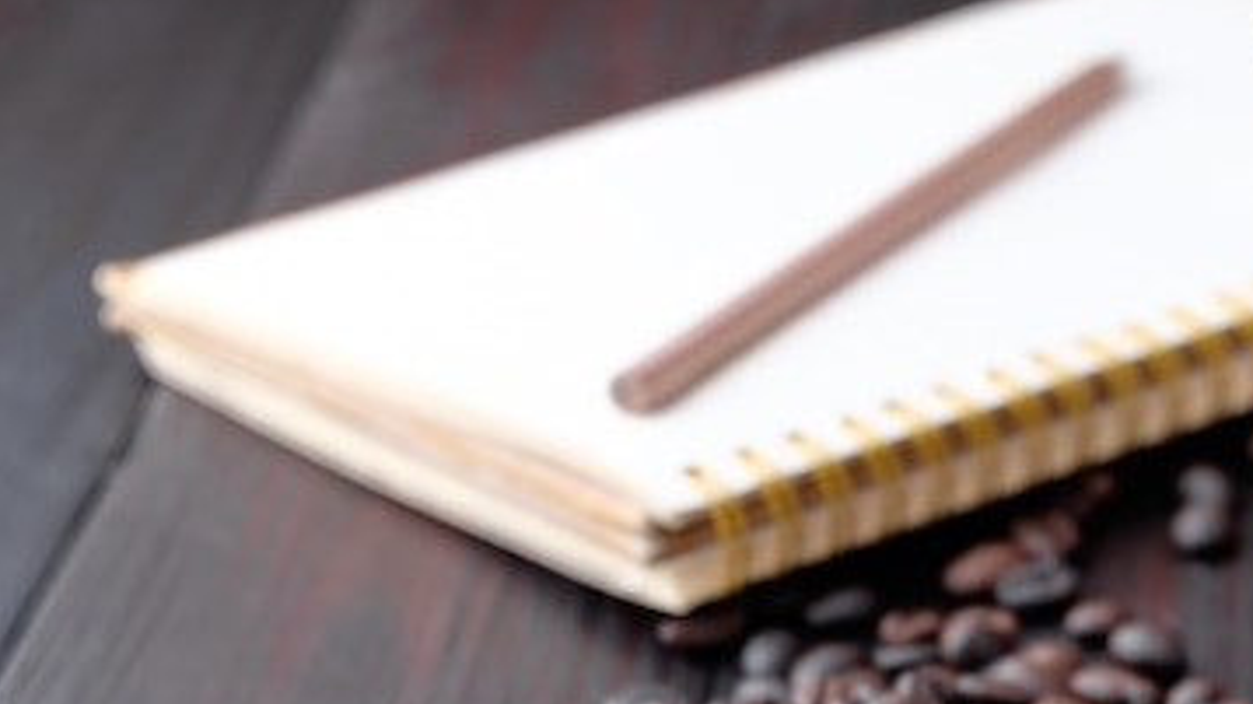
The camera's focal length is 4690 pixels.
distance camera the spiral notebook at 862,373 66.2 centimetres
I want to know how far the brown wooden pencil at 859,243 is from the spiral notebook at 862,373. 3.2 centimetres
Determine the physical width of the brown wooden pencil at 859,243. 0.7 centimetres
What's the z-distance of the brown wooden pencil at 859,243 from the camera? 68.8 centimetres
